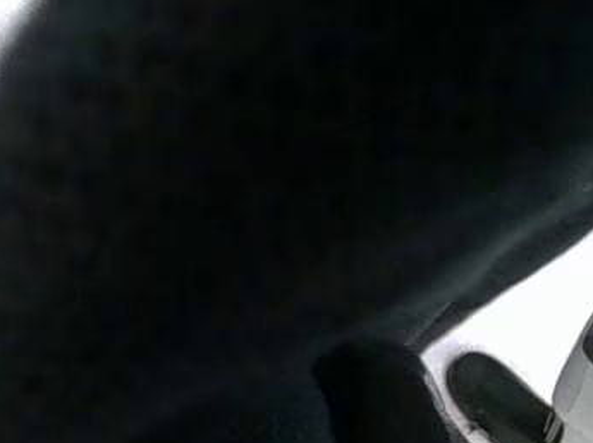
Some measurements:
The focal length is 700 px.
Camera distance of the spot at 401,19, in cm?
6.3
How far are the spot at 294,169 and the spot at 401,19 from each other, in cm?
1.6
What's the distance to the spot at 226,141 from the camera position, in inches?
2.5
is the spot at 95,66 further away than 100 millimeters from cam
No.
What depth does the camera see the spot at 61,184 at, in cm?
6.7
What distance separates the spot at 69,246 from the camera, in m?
0.067
